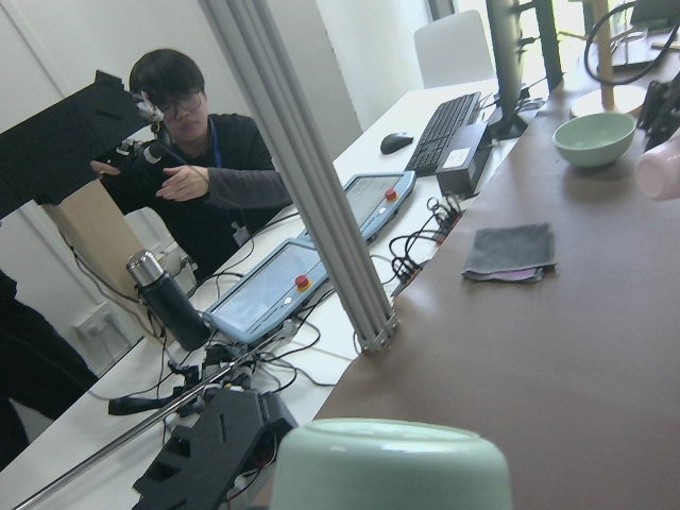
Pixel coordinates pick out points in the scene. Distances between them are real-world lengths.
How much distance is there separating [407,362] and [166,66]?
936mm

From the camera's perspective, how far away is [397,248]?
1.078 metres

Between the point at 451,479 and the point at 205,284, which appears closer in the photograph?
the point at 451,479

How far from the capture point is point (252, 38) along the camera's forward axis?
1.684 feet

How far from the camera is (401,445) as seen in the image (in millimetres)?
116

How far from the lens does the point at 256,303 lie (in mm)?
1088

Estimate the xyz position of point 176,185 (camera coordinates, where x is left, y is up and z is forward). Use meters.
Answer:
(0.388, 0.172, 1.172)

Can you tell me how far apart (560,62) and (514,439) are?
1.034 metres

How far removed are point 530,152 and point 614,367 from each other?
1.875 feet

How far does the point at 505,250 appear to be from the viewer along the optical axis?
0.795m

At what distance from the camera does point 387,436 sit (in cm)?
11.9

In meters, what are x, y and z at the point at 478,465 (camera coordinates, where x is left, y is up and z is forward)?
(-0.032, -0.048, 0.115)

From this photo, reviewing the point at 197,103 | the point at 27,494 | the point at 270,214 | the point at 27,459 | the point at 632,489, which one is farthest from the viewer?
the point at 270,214

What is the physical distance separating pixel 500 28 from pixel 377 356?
2.437 feet

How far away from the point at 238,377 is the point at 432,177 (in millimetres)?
710

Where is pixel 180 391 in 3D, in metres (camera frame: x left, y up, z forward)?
(0.302, -0.252, 0.932)

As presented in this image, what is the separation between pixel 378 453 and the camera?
0.115m

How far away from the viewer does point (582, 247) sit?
0.745 m

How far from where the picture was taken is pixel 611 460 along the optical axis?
0.489 m

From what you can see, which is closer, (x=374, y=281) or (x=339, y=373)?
(x=374, y=281)

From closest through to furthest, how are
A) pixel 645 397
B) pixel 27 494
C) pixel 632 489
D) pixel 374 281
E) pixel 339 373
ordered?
pixel 632 489 < pixel 645 397 < pixel 374 281 < pixel 339 373 < pixel 27 494

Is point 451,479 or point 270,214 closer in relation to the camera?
point 451,479

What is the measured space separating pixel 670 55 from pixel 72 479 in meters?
1.522
